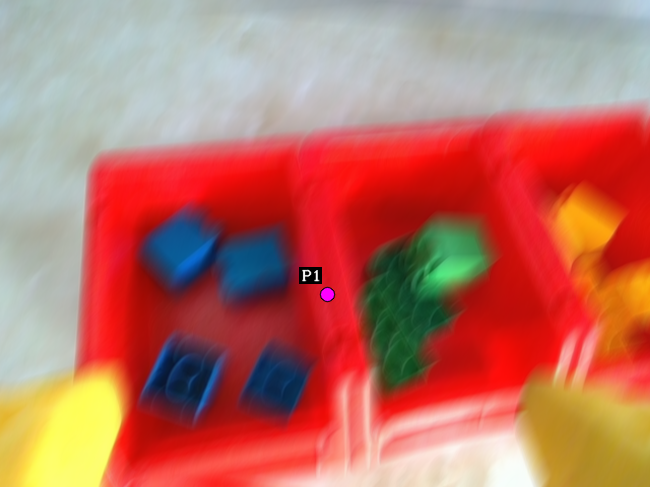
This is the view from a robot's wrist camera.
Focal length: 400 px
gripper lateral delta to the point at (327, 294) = 0.3 cm to the right
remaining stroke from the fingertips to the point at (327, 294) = 10.1 cm
